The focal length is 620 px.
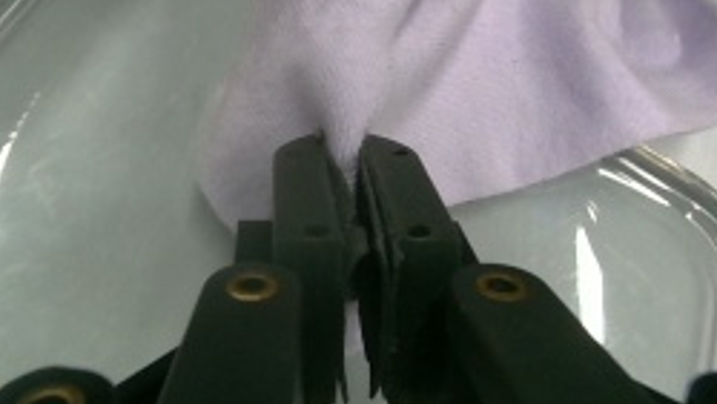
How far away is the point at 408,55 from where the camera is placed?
13.5cm

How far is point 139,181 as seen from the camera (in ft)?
0.40

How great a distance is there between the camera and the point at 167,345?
0.12m

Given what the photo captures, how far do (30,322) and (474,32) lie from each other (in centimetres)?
11.8

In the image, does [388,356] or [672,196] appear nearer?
[388,356]

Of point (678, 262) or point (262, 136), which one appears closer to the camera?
point (262, 136)

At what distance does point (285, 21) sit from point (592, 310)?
0.327 ft

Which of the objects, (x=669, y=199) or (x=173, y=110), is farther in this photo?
(x=669, y=199)

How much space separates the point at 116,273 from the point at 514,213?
0.297 ft

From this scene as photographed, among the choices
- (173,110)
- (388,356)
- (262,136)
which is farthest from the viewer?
(173,110)

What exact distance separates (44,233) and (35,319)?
0.02 metres

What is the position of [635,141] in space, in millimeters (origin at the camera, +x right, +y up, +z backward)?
(67, 15, -161)

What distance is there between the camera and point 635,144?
0.530 ft

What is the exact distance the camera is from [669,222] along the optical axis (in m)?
0.17

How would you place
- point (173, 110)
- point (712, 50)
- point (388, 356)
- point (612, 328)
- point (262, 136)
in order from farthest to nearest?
point (712, 50) → point (612, 328) → point (173, 110) → point (262, 136) → point (388, 356)

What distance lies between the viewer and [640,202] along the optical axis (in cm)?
16.9

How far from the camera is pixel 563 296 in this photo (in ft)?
0.50

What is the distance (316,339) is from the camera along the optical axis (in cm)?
7.4

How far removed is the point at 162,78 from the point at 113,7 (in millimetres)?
20

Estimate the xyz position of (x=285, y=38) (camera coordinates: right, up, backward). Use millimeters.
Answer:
(-12, 28, -102)

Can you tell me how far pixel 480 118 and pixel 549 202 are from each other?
29 mm

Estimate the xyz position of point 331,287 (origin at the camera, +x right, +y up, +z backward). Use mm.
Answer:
(-4, -10, -75)

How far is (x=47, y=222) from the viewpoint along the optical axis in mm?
113
